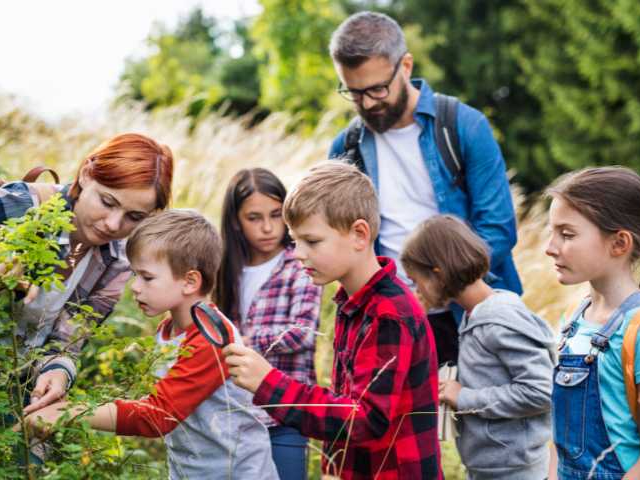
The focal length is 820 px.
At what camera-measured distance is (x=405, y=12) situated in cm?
1966

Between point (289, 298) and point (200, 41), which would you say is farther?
point (200, 41)

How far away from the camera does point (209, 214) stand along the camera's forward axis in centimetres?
651

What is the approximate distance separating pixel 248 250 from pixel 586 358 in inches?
73.2

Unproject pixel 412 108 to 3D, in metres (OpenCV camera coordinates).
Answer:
(0.46, -0.65, 4.07)

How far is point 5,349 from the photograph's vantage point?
2.24 metres

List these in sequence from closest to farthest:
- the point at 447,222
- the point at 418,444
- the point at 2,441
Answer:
the point at 2,441 → the point at 418,444 → the point at 447,222

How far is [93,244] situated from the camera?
308cm

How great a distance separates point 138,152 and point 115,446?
45.9 inches

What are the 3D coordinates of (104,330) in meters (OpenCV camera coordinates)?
(-0.61, 0.26, 2.32)

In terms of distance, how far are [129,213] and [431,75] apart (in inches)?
529

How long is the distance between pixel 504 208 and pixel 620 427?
4.96 ft

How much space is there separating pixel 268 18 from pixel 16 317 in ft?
35.4

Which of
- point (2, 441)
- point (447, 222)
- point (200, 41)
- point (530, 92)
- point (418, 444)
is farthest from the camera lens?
point (200, 41)

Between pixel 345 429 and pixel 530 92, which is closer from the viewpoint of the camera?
pixel 345 429

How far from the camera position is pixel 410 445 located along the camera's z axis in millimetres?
2641

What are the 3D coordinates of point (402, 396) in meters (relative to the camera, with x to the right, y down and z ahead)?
(0.26, 0.50, 2.62)

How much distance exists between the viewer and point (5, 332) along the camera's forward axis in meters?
2.29

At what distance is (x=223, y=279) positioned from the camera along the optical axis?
154 inches

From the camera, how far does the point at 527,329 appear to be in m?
3.23

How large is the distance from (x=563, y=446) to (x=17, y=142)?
21.3 ft

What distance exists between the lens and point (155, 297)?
288 cm

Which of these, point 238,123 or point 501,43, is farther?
point 501,43
